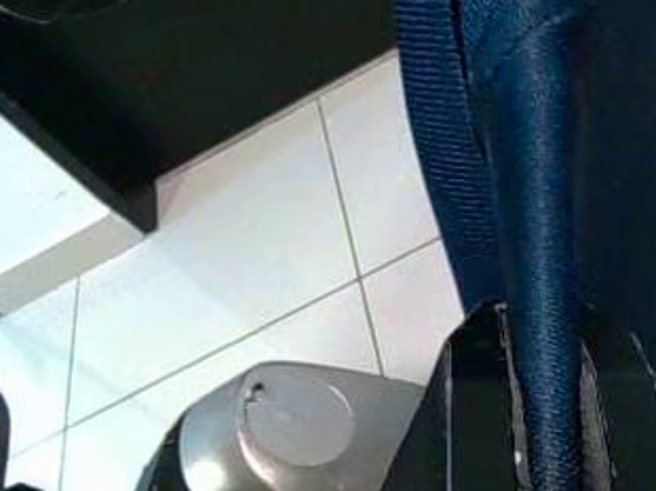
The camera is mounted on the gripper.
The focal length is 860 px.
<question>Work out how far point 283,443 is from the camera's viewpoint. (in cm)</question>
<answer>About 38.1 centimeters.</answer>
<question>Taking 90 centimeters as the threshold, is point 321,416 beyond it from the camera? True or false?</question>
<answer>False.</answer>
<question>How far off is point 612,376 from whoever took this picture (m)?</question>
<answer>About 0.077 meters.</answer>
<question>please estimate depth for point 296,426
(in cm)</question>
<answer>About 39.0 centimeters.</answer>
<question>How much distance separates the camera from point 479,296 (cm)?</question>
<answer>About 10.1 centimeters.</answer>
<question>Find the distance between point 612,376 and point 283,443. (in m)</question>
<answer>About 0.316 meters.</answer>
